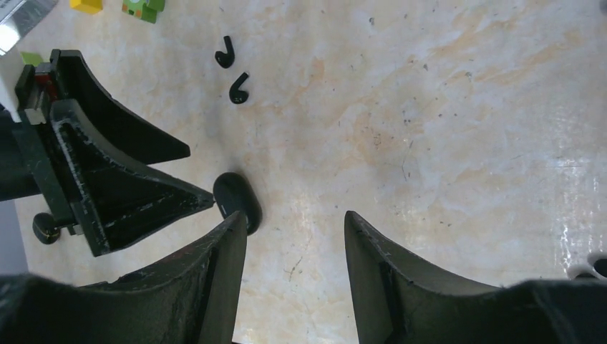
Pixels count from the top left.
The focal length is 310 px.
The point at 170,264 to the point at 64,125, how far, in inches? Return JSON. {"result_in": 4.7}
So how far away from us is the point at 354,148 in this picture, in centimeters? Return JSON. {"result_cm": 26.0}
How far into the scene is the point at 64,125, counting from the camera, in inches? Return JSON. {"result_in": 6.0}
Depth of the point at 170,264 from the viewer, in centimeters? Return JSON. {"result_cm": 8.4}
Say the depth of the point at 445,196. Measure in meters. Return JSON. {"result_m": 0.232}
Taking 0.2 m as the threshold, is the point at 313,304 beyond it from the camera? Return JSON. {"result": true}
